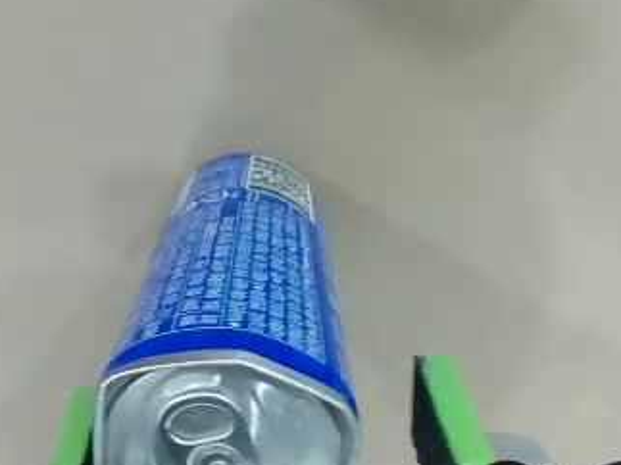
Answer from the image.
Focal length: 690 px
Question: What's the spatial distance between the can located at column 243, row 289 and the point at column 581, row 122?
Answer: 162 millimeters

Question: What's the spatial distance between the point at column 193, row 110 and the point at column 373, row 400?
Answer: 134 millimeters

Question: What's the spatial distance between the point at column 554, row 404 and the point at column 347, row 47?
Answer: 171 millimeters

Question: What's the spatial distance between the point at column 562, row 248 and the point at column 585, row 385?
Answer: 66 millimeters

